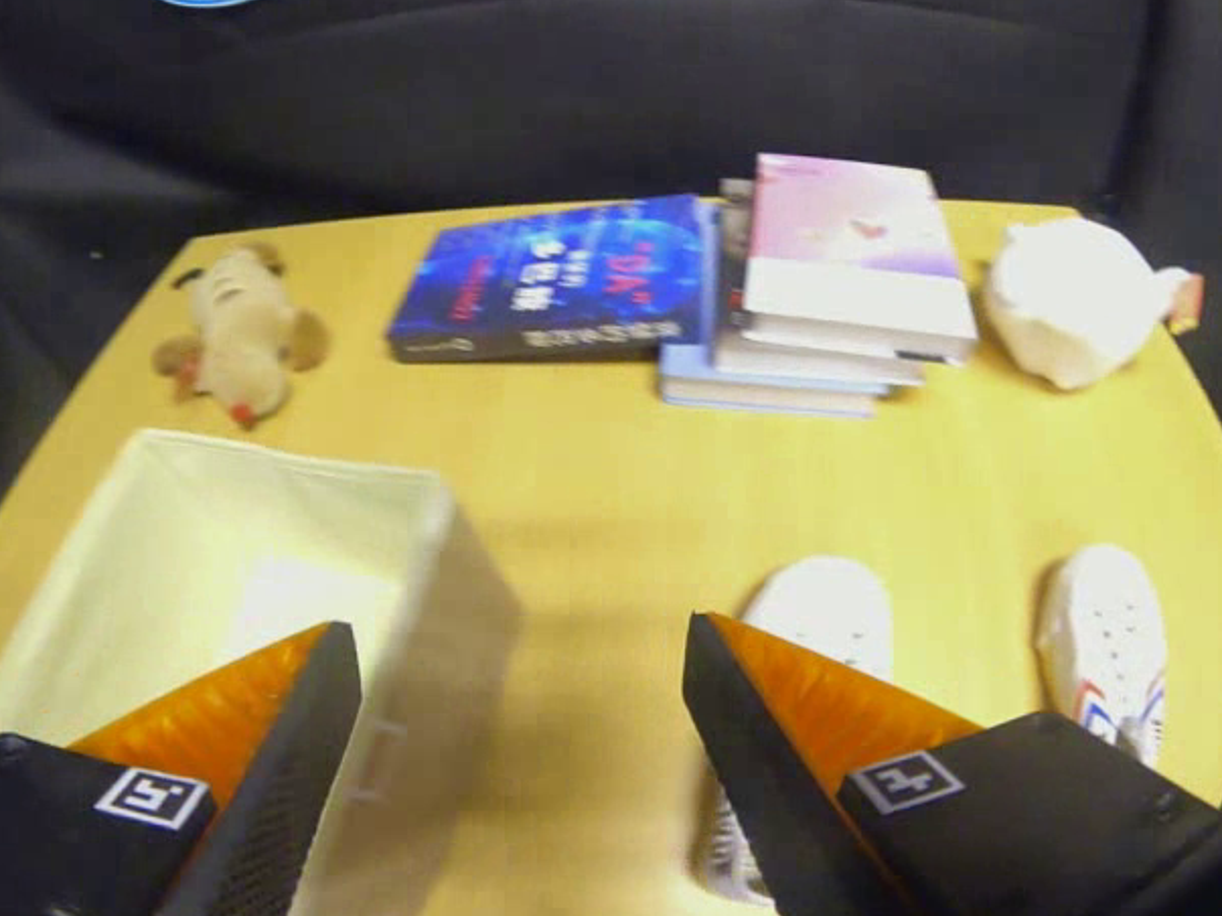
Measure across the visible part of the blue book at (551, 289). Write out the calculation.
Physical span ≈ 27.7 cm
Edge pixels: (397, 306), (719, 271)
Apparent span = √((719 − 397)² + (306 − 271)²) = 324 px
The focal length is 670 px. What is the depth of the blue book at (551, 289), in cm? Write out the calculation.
Depth = focal length × physical span / apparent span = 670 × 27.7 / 324 = 57.3 cm
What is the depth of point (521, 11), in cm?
61.3
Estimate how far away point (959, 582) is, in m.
0.333
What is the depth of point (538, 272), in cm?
56.1
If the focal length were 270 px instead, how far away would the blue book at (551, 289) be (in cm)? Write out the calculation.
Depth = focal length × physical span / apparent span = 270 × 27.7 / 324 = 23.1 cm
